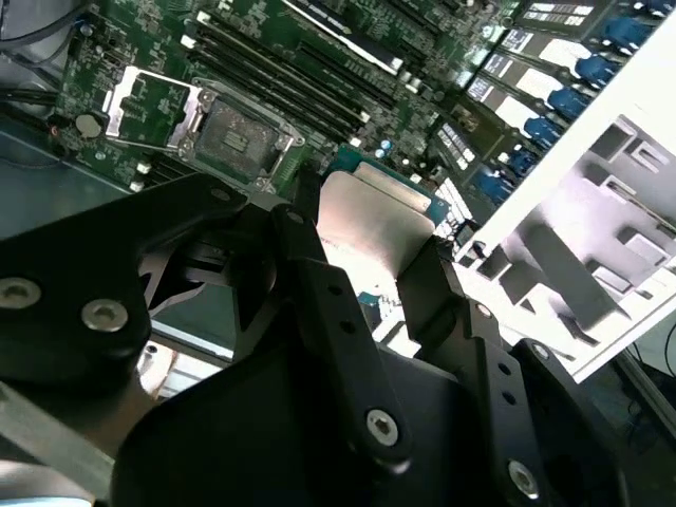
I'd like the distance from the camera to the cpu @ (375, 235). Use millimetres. Somewhere near 147 millimetres.
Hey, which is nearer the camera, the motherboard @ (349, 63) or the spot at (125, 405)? The spot at (125, 405) is the nearer one.
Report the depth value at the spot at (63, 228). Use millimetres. 74 millimetres from the camera.
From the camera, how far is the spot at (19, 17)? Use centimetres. 32.6 centimetres or so.
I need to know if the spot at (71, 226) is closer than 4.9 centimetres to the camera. No
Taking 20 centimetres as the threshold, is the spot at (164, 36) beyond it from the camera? Yes
